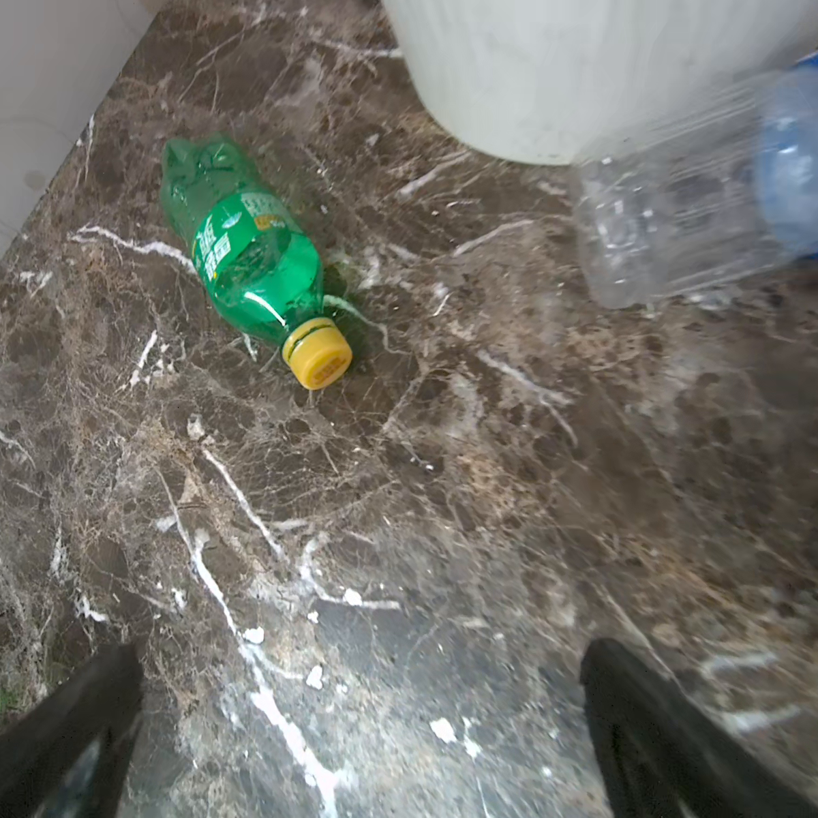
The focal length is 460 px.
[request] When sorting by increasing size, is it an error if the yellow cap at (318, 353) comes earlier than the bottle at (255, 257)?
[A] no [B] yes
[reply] A
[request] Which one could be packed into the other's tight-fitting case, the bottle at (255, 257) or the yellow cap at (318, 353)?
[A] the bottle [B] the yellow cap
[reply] B
